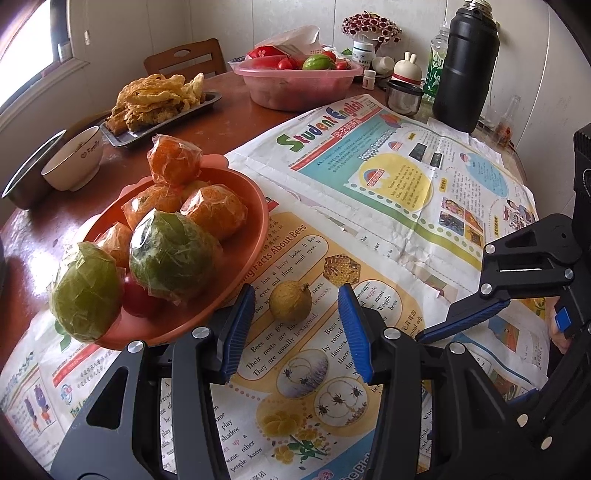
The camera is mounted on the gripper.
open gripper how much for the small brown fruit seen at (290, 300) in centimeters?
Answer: 2.1 centimeters.
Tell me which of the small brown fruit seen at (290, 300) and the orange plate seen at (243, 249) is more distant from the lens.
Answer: The orange plate.
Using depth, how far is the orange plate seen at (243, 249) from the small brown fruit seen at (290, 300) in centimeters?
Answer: 4.7 centimeters.
